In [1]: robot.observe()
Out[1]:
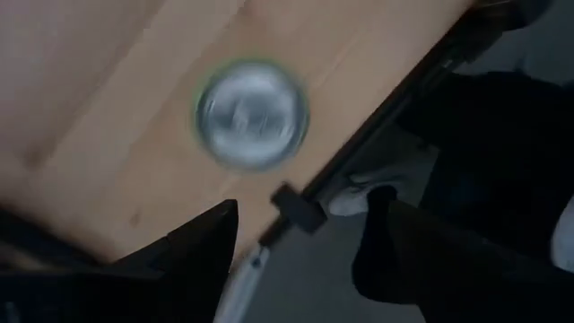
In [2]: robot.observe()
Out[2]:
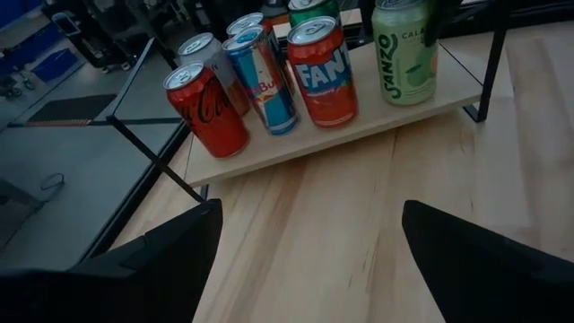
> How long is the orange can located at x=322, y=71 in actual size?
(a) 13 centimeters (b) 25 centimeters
a
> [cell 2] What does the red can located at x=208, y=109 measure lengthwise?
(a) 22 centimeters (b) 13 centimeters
b
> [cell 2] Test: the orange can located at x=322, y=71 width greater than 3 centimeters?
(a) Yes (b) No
a
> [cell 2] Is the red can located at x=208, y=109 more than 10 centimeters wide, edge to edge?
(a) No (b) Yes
a
